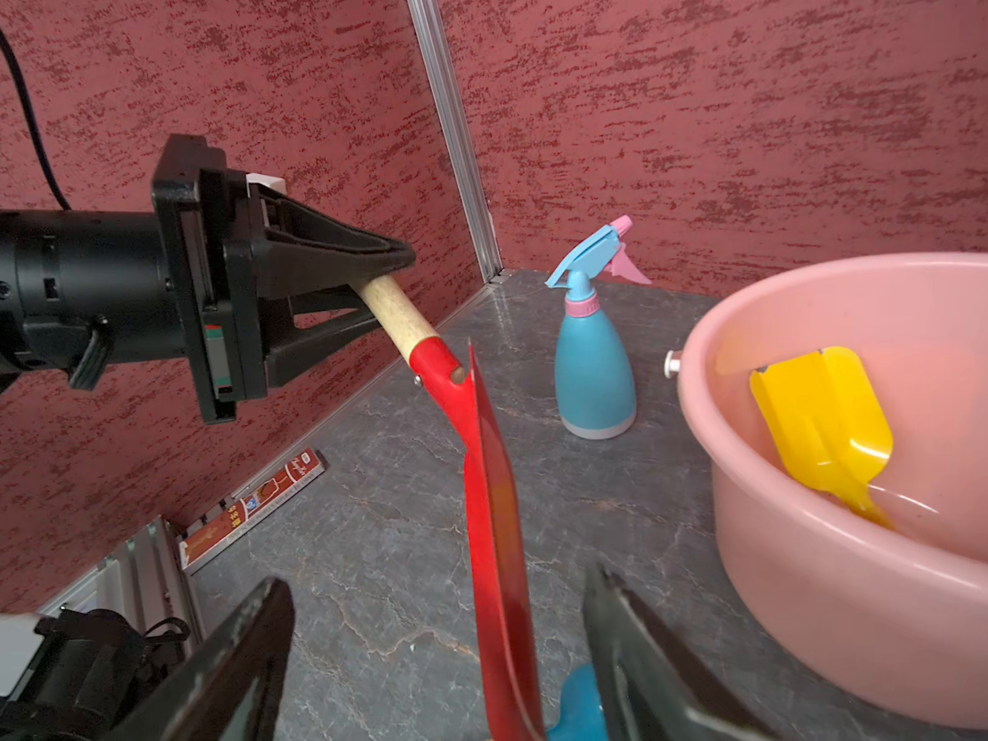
<question>Which should be considered closer to the gripper's fingertips, the spray bottle located at [595, 376] or the red trowel located at [496, 611]?</question>
<answer>The red trowel.</answer>
<question>Is the yellow scoop located at [813, 392] located at a straight-line distance greater than 200 mm from the gripper's fingertips? Write 1 for yes and 0 for no.</question>
<answer>1</answer>
